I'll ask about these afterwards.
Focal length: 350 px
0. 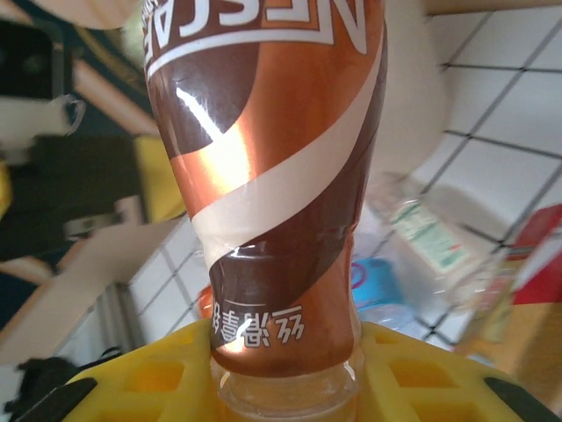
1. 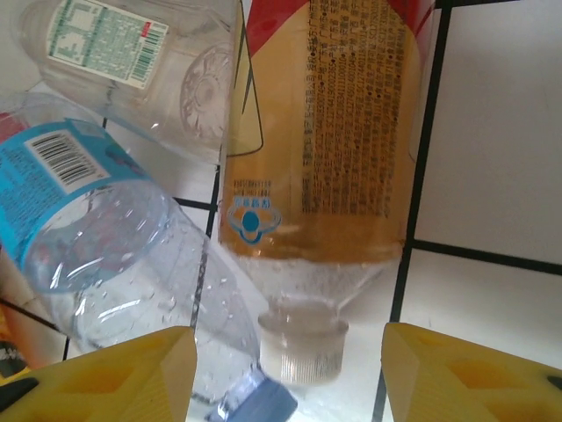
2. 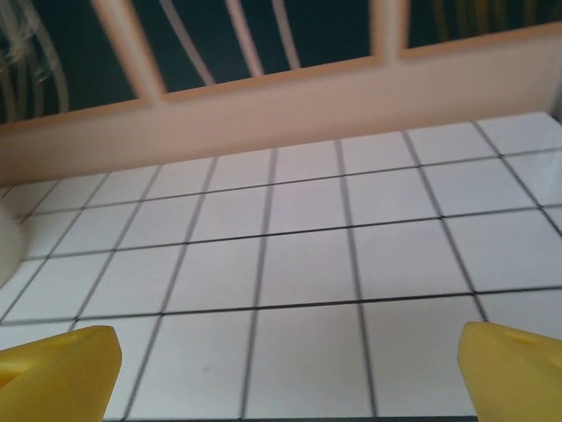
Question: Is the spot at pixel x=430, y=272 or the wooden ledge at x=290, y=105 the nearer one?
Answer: the spot at pixel x=430, y=272

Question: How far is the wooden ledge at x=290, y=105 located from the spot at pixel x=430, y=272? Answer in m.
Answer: 0.320 meters

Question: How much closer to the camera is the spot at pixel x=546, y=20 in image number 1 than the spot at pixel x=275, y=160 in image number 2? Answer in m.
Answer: 0.405 meters

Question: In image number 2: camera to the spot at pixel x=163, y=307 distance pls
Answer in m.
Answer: 0.359 meters

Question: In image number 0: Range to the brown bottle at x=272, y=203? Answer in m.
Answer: 0.063 meters

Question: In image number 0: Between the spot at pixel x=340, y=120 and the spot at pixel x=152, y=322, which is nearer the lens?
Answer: the spot at pixel x=340, y=120

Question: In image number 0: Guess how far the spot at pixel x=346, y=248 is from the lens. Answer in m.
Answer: 0.073 meters

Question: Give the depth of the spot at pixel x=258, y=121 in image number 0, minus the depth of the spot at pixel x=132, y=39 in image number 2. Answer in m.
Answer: -0.413 meters

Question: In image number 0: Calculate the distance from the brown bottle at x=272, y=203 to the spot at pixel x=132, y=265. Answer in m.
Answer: 0.779 meters

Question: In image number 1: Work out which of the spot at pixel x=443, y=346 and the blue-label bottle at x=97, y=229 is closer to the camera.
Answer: the spot at pixel x=443, y=346

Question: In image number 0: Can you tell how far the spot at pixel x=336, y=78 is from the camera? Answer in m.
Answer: 0.061 meters

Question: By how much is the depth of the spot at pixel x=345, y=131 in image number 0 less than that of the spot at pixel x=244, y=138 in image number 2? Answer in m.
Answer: 0.495 meters

